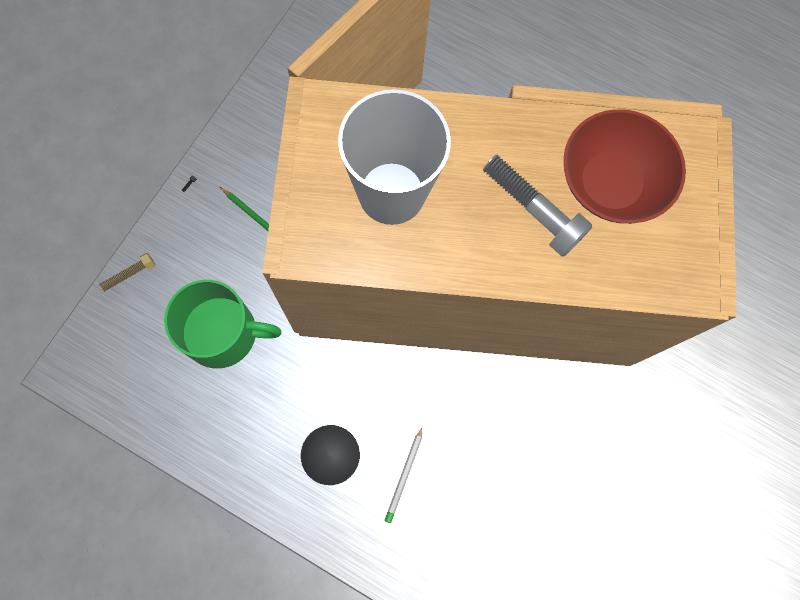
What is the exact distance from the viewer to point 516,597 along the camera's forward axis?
0.83 meters

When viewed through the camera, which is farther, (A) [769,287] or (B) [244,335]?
(A) [769,287]

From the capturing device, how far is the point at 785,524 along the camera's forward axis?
2.817ft

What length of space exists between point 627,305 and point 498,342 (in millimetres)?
207

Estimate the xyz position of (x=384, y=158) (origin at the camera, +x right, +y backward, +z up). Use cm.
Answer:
(-1.4, -65.9, 12.7)

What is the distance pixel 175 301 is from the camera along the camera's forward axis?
2.720 feet

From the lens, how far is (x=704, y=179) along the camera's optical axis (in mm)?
679

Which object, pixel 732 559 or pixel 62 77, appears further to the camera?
pixel 62 77

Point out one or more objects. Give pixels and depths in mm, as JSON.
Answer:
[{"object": "pencil", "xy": [403, 477], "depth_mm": 850}, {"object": "cup", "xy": [393, 152], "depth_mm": 651}]

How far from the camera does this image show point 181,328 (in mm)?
876

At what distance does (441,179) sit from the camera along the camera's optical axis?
67.1cm

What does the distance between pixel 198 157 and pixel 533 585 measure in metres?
0.66

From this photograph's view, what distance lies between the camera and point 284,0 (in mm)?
2030

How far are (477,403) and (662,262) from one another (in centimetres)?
30.8

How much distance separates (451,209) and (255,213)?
34.7 centimetres

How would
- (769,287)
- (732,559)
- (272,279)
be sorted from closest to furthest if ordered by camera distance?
(272,279) → (732,559) → (769,287)

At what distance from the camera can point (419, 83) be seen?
0.98 meters

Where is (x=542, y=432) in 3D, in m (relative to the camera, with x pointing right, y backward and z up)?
(0.170, -0.876, -0.158)
